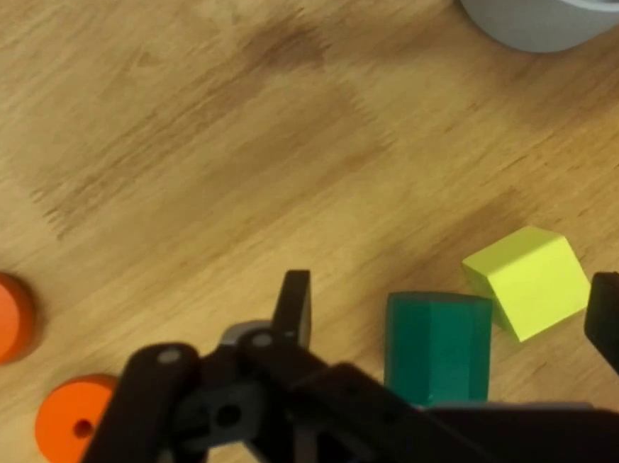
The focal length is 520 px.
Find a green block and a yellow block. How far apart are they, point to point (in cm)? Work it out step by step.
Green block: at (438, 350), depth ≈ 18.4 cm
Yellow block: at (537, 283), depth ≈ 19.2 cm
Difference across the image ≈ 4.4 cm
Depth difference = 19.2 − 18.4 = 0.8 cm
Straight-line distance = √(difference across the image² + depth difference²) = √(4.4² + 0.8²) = 4.5 cm
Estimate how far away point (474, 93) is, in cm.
22.3
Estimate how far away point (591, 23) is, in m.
0.18
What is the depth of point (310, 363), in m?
0.10
